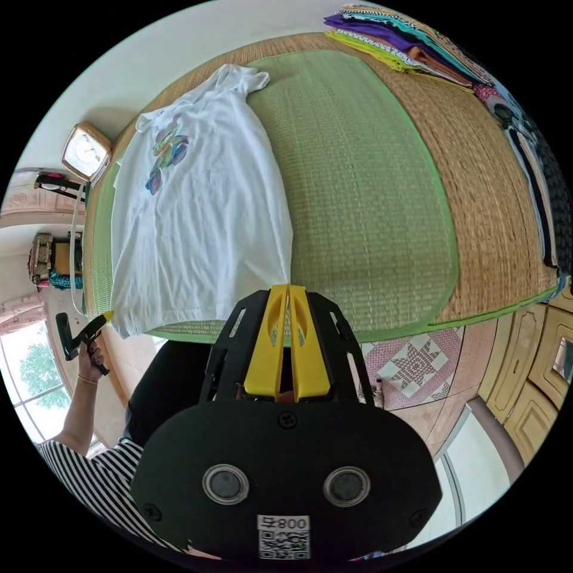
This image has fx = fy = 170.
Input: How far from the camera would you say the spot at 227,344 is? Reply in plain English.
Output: It's 7.4 cm away.
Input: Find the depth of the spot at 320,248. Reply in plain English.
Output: Looks like 19.0 cm.
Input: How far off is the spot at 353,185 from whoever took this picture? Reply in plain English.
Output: Around 17.4 cm.
